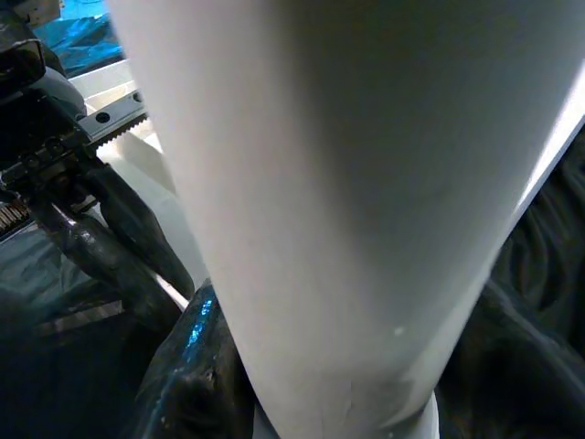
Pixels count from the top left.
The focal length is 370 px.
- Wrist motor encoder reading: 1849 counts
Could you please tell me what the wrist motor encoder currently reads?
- The wrist motor encoder reads 1849 counts.
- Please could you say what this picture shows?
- The picture shows a close-up of a smooth white tapered object between black gripper fingers, with another black robotic gripper to the left.
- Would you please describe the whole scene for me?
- A large, smooth white object that narrows toward the bottom fills the middle of the view, with glossy black gripper fingers on either side of its lower end. On the left there is another black mechanical gripper with a toothed metal strip, and some shiny blue material is visible at the top left. Dark, wrinkled material covers much of the background.
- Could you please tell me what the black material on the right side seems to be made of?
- It seems to be made of fabric or thin plastic sheeting.
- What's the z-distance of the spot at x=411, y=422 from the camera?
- 6.4 cm
